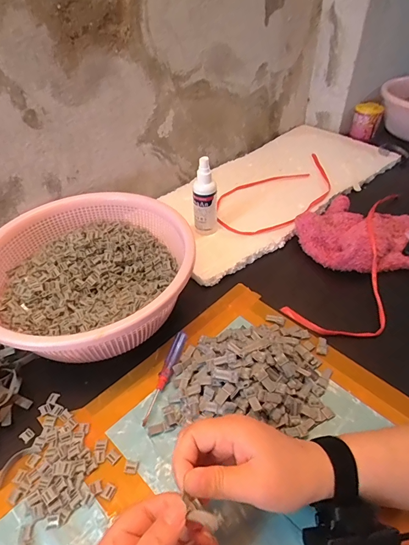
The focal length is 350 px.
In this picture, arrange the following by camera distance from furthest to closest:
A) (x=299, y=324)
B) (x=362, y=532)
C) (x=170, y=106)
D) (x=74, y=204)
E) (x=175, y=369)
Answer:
1. (x=170, y=106)
2. (x=74, y=204)
3. (x=299, y=324)
4. (x=175, y=369)
5. (x=362, y=532)

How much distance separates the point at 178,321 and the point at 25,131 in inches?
13.30

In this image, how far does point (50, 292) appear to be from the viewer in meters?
0.457

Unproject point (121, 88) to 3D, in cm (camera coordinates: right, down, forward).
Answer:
(-12.4, -27.5, 52.6)

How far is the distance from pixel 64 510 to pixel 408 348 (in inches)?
16.75

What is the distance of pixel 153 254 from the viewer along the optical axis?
1.719 feet

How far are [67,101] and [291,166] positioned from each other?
0.439 meters

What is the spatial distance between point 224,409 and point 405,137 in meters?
0.672

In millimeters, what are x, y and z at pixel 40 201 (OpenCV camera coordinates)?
(-244, -106, 526)

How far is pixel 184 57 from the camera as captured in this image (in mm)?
566

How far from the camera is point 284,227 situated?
0.582 m

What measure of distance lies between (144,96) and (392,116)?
491 millimetres

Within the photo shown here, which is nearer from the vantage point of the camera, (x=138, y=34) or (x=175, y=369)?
(x=175, y=369)

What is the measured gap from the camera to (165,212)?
0.509 metres

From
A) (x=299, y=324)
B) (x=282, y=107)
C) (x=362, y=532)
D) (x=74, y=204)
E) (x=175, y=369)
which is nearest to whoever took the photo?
(x=362, y=532)

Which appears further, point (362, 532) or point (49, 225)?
point (49, 225)

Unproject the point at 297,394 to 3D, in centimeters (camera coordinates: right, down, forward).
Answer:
(10.4, 13.6, 39.4)

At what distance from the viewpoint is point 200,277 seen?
1.748 feet

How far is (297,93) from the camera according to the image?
0.777 metres

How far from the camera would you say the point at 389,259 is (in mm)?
525

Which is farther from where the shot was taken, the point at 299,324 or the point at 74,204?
the point at 74,204

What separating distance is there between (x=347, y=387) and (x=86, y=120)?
50.4cm

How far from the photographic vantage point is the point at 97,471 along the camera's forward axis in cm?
35.3
